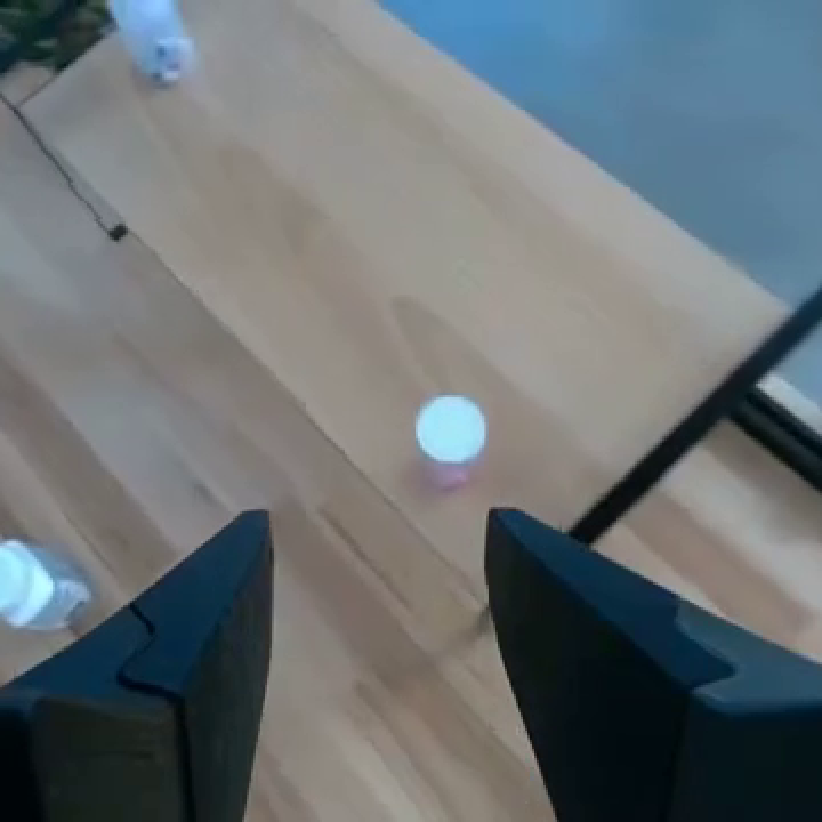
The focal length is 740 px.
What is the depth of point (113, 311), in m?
0.567
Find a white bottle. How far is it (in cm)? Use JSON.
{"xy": [19, 585], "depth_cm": 42.6}
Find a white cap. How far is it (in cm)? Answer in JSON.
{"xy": [450, 418], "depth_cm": 28.7}
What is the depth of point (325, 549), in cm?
49.1
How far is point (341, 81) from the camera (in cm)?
42.1
